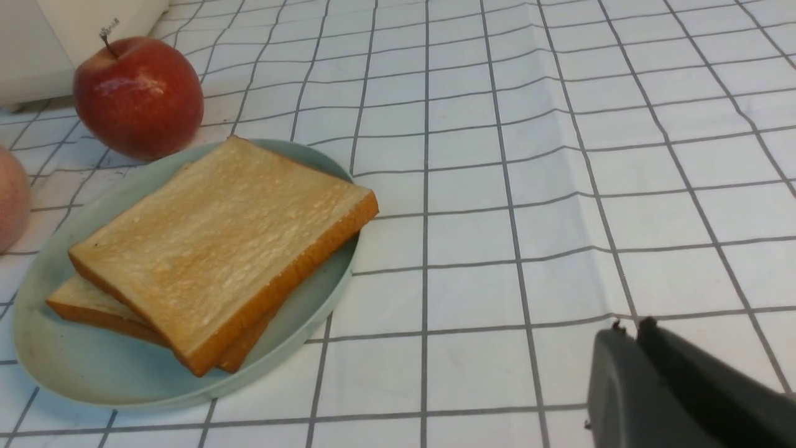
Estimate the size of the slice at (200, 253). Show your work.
True size ≈ 11.1 cm
Opposite edges: (135, 312), (300, 164)
Size in pixels = √((300 − 135)² + (312 − 164)²) = 222 px
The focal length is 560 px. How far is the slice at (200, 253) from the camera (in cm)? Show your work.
Distance from the camera = focal length × true size ÷ size in pixels = 560 × 11.1 ÷ 222 = 28.0 cm
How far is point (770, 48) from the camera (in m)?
0.37
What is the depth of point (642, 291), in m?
0.26
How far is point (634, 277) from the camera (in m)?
0.27
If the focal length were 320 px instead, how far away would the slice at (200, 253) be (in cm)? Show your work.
Distance from the camera = focal length × true size ÷ size in pixels = 320 × 11.1 ÷ 222 = 16.0 cm
